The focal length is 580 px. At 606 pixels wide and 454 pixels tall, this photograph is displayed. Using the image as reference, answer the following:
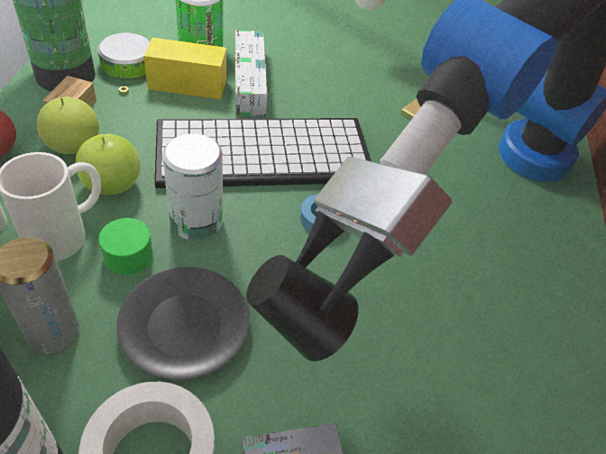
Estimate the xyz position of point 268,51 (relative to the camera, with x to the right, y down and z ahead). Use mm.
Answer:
(-60, -304, 1004)

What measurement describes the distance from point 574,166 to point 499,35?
1.489 ft

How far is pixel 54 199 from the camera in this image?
612 millimetres

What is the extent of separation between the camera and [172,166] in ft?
2.061

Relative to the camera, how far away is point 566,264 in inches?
29.76

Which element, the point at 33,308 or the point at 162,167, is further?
the point at 162,167

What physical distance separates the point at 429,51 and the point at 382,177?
135 mm

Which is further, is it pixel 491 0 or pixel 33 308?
pixel 491 0

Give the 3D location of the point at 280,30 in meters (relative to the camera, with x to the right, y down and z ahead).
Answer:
(-0.040, -0.359, 1.053)

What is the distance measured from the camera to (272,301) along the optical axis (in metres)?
0.493

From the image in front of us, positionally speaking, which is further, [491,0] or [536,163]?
[491,0]

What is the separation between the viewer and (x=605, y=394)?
25.10 inches

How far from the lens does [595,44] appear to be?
2.140ft

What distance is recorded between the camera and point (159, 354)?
605 millimetres

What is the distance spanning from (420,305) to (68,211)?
0.418 metres

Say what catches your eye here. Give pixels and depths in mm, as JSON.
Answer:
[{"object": "plate", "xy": [182, 322], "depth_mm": 636}, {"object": "keyboard", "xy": [270, 148], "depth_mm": 822}, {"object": "block", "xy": [186, 68], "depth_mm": 866}, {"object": "cylinder", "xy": [126, 246], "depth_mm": 656}]

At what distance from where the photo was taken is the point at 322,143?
84.0cm

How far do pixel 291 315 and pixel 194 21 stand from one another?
1.913ft
